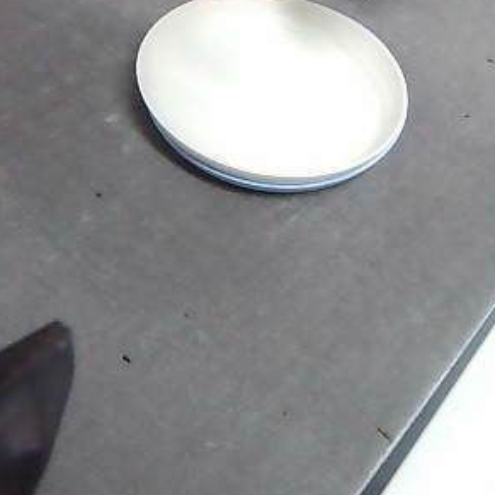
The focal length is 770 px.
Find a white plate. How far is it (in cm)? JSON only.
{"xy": [271, 89], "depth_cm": 60.3}
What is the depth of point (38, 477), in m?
0.113
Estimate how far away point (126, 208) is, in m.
0.525
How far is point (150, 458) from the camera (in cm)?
42.9
